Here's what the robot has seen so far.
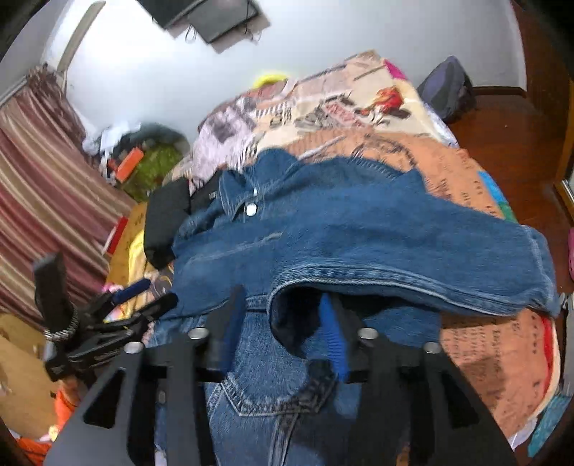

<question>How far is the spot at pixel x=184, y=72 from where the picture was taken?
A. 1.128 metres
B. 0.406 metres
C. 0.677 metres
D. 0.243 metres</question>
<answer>A</answer>
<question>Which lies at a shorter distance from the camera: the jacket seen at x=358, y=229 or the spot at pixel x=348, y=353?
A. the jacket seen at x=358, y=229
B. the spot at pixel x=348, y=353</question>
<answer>B</answer>
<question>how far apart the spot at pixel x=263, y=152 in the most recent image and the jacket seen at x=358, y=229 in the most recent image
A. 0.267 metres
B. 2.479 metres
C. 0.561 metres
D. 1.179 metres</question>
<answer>A</answer>
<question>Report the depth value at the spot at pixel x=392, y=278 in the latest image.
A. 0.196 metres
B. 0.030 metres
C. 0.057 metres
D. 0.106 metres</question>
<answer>D</answer>
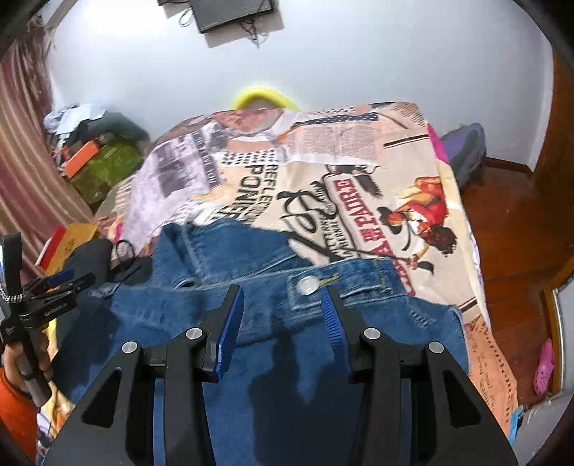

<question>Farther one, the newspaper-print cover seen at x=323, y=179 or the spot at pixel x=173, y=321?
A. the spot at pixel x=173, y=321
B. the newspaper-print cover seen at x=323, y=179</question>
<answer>B</answer>
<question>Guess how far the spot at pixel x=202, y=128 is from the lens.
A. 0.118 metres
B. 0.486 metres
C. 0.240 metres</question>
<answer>B</answer>
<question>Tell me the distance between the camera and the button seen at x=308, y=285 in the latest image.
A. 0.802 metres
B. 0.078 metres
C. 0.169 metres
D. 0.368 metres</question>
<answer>C</answer>
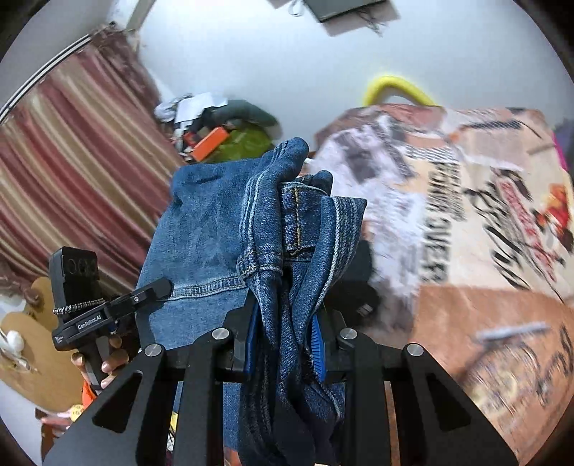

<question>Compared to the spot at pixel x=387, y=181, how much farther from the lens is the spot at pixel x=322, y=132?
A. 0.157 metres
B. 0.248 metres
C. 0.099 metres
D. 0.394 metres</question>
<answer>A</answer>
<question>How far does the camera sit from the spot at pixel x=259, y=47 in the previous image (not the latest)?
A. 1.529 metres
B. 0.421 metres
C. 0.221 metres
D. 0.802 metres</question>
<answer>D</answer>
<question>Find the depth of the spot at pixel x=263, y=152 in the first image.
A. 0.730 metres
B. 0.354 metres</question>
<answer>B</answer>
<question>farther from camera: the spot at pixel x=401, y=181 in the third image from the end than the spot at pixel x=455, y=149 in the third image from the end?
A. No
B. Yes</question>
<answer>A</answer>
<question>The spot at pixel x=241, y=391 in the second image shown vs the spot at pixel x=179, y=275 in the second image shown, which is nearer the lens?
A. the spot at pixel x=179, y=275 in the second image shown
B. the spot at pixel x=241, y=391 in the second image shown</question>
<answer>B</answer>
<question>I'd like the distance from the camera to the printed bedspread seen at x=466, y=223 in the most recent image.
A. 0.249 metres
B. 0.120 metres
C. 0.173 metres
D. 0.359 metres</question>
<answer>A</answer>
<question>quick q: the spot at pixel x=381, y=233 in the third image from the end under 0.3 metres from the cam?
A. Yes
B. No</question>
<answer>A</answer>
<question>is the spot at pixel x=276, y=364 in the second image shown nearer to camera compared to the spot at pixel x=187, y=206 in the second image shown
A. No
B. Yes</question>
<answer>B</answer>
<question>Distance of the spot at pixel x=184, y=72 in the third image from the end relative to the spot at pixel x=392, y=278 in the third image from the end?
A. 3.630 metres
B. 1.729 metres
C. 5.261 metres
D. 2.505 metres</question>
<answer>B</answer>
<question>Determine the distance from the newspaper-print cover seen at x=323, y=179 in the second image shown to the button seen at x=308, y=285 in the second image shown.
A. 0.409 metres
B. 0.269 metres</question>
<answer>B</answer>
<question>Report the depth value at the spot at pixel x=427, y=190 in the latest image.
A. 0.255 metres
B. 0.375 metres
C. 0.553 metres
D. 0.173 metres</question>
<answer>B</answer>
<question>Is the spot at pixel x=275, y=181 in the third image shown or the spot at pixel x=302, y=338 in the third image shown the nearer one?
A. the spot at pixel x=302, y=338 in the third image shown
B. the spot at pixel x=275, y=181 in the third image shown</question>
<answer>A</answer>
